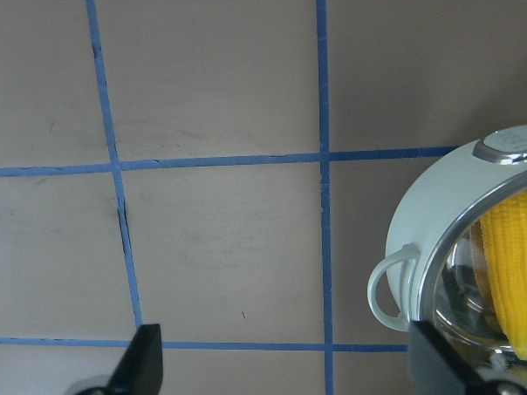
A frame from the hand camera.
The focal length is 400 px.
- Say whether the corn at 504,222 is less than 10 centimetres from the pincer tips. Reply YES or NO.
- NO
